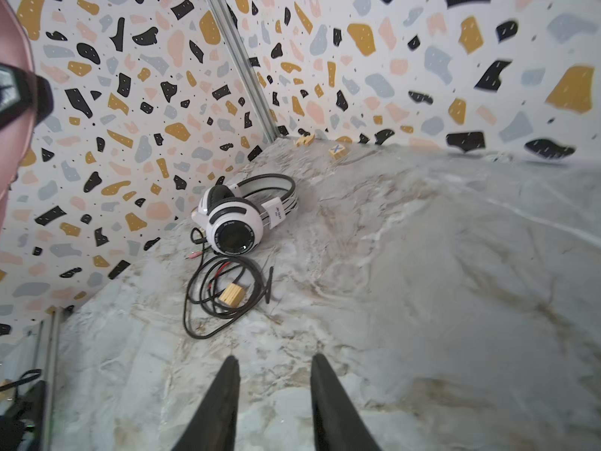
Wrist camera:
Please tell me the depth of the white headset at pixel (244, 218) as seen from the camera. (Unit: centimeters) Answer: 40.2 centimeters.
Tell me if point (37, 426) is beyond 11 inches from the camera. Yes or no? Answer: Yes.
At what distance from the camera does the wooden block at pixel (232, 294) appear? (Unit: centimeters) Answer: 38.0 centimeters.
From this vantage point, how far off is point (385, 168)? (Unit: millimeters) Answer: 483 millimeters.
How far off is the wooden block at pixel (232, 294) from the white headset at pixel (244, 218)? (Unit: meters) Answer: 0.113 meters.
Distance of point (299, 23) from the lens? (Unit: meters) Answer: 0.516 meters.
